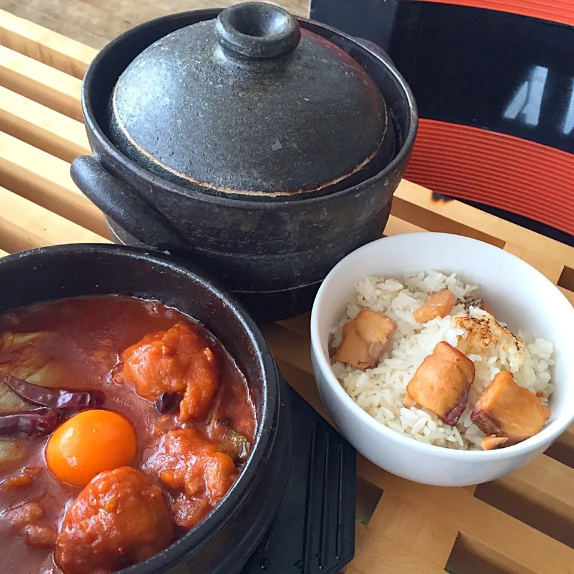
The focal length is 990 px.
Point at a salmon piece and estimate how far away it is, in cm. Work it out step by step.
Pixel: (443, 382)
Edges: (440, 417), (447, 342)
Apparent size = sqrt((447 - 440)**2 + (417 - 342)**2) = 75 px
Physical size ~ 3.6 cm
Depth = focal length * physical size / apparent size = 990 * 3.6 / 75 = 47.5 cm
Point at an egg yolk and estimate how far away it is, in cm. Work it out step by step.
Pixel: (90, 446)
Edges: (47, 464), (133, 429)
Apparent size = sqrt((133 - 47)**2 + (464 - 429)**2) = 93 px
Physical size ~ 4.1 cm
Depth = focal length * physical size / apparent size = 990 * 4.1 / 93 = 43.6 cm
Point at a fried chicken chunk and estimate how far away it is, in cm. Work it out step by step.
Pixel: (174, 369)
Edges: (132, 346), (216, 393)
Apparent size = sqrt((216 - 132)**2 + (393 - 346)**2) = 96 px
Physical size ~ 4.4 cm
Depth = focal length * physical size / apparent size = 990 * 4.4 / 96 = 45.4 cm
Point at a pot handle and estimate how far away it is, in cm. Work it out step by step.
Pixel: (126, 207)
Edges: (72, 162), (188, 255)
Apparent size = sqrt((188 - 72)**2 + (255 - 162)**2) = 149 px
Physical size ~ 7.0 cm
Depth = focal length * physical size / apparent size = 990 * 7.0 / 149 = 46.5 cm
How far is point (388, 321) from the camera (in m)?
0.505
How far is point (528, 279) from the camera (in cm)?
52.0
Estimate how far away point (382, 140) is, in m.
0.497
